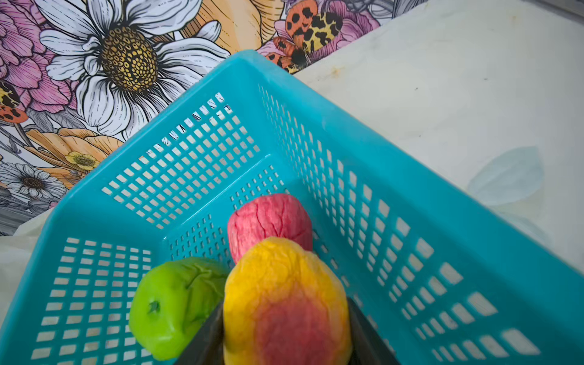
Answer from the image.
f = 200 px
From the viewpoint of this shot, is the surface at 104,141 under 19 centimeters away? No.
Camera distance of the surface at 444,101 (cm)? 20.7 centimeters.
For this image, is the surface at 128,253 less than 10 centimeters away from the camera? No.
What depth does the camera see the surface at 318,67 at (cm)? 33.1 centimeters.
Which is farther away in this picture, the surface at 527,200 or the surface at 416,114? The surface at 416,114.
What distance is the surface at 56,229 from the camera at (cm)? 19.8 centimeters.
